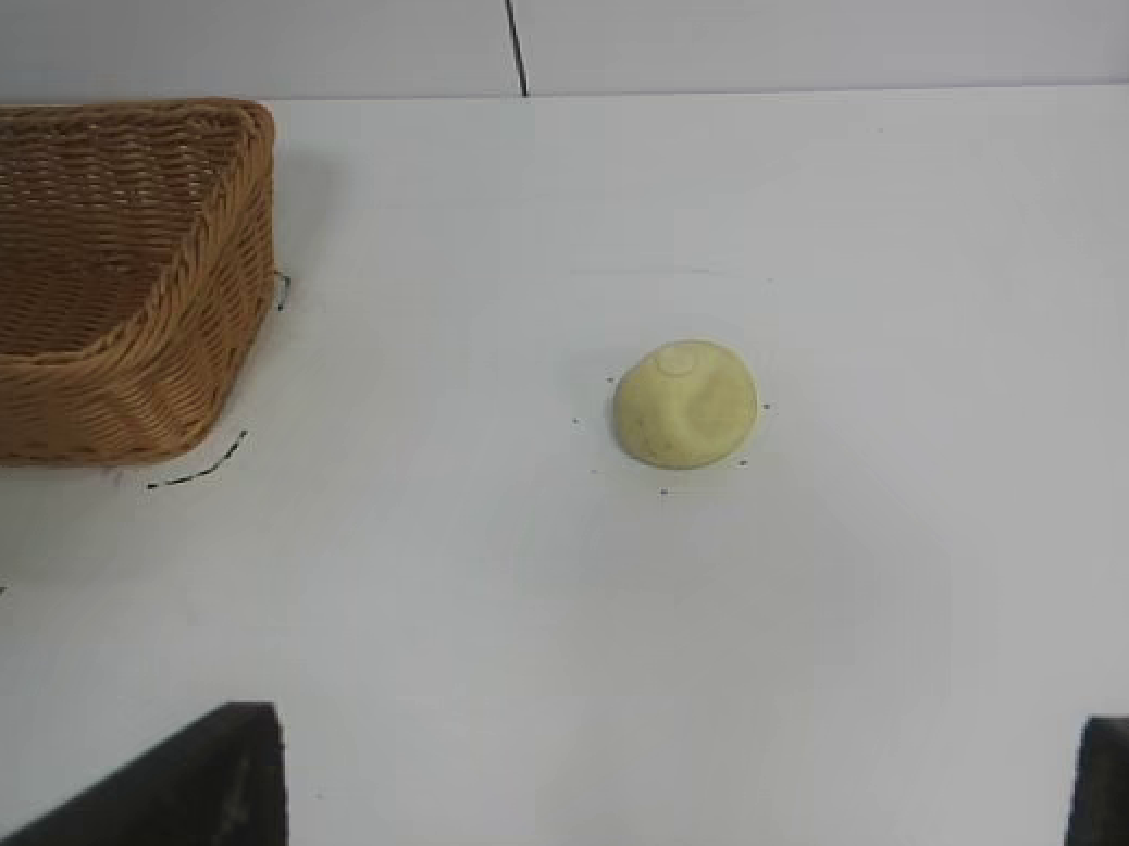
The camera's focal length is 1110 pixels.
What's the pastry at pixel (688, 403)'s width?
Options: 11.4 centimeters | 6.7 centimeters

6.7 centimeters

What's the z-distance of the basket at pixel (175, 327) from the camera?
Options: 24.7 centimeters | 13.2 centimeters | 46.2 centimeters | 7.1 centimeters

46.2 centimeters

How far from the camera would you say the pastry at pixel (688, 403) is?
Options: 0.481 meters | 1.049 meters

0.481 meters

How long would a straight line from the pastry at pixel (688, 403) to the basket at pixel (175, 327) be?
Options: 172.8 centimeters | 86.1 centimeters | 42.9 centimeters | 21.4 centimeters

21.4 centimeters

